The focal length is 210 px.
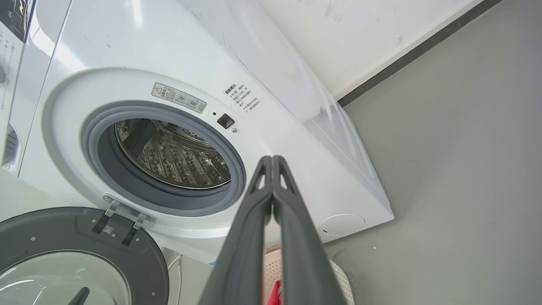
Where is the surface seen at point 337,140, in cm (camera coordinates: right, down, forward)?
(15.3, -2.9, 48.7)

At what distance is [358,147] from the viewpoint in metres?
0.646

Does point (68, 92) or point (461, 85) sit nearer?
point (68, 92)

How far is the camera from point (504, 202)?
40.5 centimetres

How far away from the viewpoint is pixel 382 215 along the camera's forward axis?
1.683ft

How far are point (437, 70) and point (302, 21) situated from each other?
0.503 metres

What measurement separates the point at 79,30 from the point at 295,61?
47.2 centimetres

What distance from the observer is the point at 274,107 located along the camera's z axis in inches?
12.68

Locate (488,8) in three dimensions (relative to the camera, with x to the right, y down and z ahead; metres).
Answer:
(0.757, -0.502, 0.680)

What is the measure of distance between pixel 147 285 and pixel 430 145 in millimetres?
862

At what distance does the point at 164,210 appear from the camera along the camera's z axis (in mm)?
568

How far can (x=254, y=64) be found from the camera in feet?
1.036

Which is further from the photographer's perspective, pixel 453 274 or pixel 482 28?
pixel 482 28

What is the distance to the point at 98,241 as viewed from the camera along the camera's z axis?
49.6cm

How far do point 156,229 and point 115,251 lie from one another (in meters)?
0.114

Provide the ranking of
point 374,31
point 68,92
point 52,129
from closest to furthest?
1. point 68,92
2. point 52,129
3. point 374,31

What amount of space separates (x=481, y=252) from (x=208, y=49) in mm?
599

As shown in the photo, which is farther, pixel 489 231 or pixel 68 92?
pixel 489 231

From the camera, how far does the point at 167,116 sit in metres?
0.363

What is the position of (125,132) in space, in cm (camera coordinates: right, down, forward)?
(-40.7, -5.7, 58.2)

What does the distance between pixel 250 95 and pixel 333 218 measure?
373 mm

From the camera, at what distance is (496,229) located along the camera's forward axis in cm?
39.1

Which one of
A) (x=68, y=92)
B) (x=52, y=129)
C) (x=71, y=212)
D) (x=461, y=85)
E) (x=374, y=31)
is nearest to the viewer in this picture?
(x=68, y=92)
